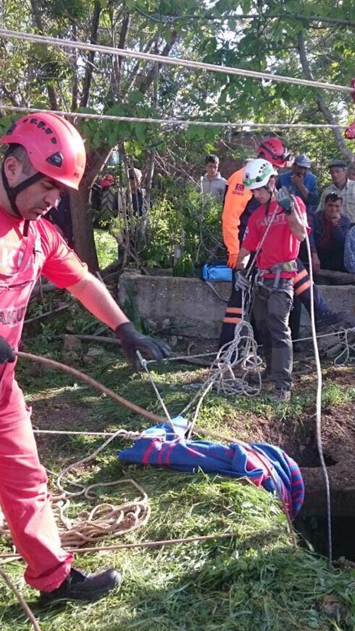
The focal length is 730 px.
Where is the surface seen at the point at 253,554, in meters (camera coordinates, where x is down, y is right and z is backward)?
(1.15, 0.36, -3.52)

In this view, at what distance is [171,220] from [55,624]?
618 centimetres

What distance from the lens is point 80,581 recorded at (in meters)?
3.23

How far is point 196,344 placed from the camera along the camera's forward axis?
7.96 meters

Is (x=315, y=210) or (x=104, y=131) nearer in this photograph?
(x=104, y=131)

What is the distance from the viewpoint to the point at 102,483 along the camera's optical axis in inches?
179

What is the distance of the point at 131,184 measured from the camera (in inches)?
342

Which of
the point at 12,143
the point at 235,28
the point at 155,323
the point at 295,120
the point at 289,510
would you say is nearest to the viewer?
the point at 12,143

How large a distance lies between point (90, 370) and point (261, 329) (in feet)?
5.53

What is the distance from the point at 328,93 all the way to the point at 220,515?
23.3ft

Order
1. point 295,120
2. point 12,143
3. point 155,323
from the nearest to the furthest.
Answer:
point 12,143 < point 155,323 < point 295,120

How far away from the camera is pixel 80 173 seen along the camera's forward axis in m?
2.81

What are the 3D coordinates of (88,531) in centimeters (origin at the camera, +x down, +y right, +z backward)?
(114, -47, -389)

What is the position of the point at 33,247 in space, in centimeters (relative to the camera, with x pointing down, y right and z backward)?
(-27, -57, -293)

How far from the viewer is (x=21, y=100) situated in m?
8.23

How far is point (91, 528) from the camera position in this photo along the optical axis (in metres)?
3.89

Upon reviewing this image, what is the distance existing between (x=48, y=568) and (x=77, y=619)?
0.25m

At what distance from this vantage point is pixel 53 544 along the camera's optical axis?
10.1 ft

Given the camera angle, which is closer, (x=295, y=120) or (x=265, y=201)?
(x=265, y=201)

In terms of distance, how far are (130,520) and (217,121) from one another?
3908 mm

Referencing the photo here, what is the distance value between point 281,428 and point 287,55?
11.6 ft

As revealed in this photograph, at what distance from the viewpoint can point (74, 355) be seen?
24.6ft

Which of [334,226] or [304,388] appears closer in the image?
[304,388]
